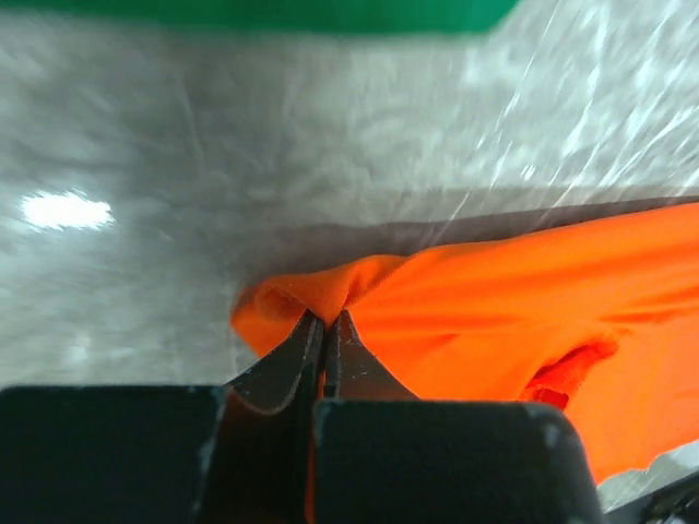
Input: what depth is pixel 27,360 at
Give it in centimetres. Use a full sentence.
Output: The distance from the camera to pixel 27,360 is 15.0 cm.
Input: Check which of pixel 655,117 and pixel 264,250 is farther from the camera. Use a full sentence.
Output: When pixel 655,117 and pixel 264,250 are compared by camera distance, the farther is pixel 655,117.
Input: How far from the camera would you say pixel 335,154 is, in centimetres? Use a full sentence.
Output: In camera coordinates, pixel 335,154 has a depth of 15.9 cm.
